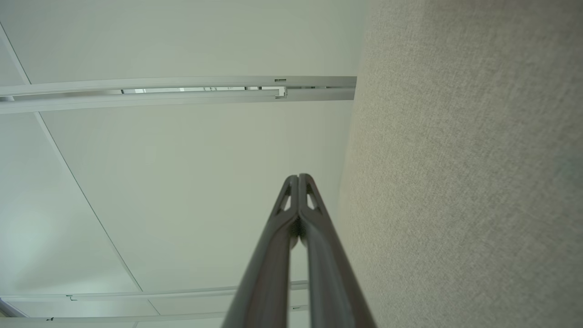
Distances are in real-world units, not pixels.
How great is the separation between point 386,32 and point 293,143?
0.522 meters

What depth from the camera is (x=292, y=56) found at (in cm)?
62.5

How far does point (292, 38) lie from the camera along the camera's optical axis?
60.4 centimetres

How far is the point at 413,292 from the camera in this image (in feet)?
0.676

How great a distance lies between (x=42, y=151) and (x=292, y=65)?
33.00 inches

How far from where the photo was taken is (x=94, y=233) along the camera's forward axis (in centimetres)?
86.0

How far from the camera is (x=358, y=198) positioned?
343 mm

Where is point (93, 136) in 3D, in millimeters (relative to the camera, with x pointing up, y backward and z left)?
(88, -682, 611)

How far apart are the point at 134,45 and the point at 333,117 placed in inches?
23.56

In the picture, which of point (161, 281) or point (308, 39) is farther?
point (161, 281)

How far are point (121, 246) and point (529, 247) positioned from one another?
3.863ft

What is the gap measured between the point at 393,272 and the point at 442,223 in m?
0.101

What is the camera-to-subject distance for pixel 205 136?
71.5cm

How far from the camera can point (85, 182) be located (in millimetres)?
758

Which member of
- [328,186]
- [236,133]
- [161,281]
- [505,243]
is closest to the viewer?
[505,243]

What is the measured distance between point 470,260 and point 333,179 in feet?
2.334

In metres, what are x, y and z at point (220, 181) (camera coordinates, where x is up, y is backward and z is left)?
(-0.062, -0.805, 0.247)

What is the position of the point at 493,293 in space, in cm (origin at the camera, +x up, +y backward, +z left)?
(-7.8, -12.9, -12.3)

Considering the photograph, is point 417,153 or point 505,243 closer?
point 505,243

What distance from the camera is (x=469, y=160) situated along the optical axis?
0.144 meters

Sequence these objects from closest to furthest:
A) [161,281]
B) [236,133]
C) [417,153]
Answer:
[417,153] → [236,133] → [161,281]

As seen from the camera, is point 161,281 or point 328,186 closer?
point 328,186

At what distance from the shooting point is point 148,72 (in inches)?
24.22
